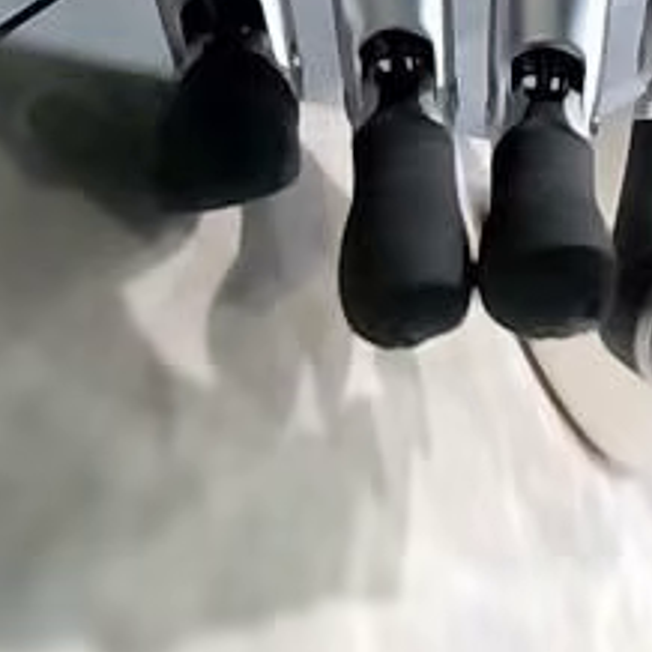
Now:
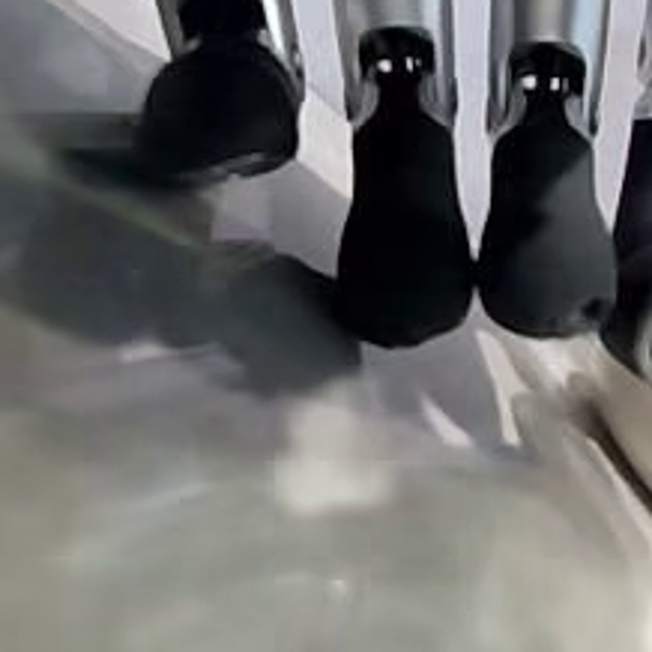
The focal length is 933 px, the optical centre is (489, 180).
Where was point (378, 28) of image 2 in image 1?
on the gripper
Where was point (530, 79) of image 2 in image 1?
on the gripper
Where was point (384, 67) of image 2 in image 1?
on the gripper
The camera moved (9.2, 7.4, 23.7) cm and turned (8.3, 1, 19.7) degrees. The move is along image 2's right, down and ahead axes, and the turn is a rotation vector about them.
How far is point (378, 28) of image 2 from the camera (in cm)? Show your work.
Same point in image 1: it moves with the camera, so can't triangulate
Estimated depth ≈ 14.4 cm
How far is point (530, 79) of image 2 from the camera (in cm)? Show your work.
Same point in image 1: it moves with the camera, so can't triangulate
Estimated depth ≈ 14.1 cm
